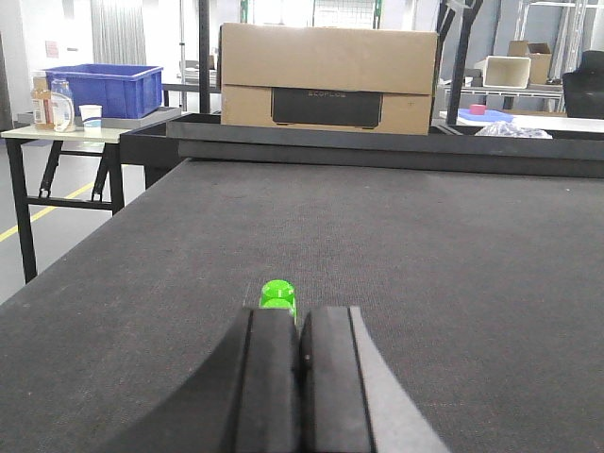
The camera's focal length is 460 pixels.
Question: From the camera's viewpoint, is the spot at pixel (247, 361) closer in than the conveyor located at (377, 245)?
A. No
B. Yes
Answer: B.

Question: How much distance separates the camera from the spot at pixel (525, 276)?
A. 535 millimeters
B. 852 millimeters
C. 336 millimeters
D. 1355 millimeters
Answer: A.

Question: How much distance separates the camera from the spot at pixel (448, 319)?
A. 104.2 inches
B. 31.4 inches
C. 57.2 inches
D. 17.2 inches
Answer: D.

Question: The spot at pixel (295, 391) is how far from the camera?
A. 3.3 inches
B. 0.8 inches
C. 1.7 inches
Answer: A.

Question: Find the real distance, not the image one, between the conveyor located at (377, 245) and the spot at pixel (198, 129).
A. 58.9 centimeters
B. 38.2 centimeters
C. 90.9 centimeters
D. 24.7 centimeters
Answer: A.

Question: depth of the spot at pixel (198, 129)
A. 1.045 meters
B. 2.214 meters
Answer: A.

